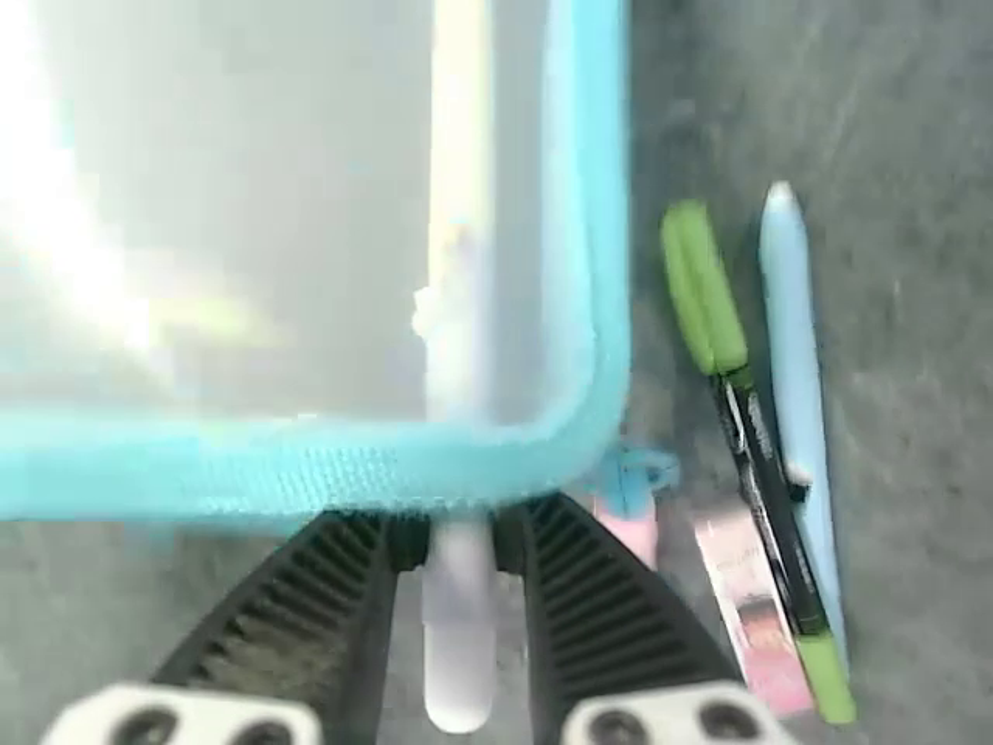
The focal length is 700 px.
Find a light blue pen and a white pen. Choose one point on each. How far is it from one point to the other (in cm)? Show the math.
Light blue pen: pixel (801, 419), depth ~ 18.4 cm
White pen: pixel (460, 635), depth ~ 13.0 cm
Difference across the image ~ 9.3 cm
Depth difference = 18.4 - 13.0 = 5.4 cm
Distance = sqrt(difference across the image**2 + depth difference**2) = sqrt(9.3**2 + 5.4**2) = 10.8 cm
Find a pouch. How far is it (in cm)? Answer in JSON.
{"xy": [235, 233], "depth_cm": 17.7}
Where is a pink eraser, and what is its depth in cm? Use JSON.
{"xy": [743, 607], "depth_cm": 18.6}
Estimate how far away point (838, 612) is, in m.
0.189
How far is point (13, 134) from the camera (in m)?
0.185
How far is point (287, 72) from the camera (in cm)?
17.8
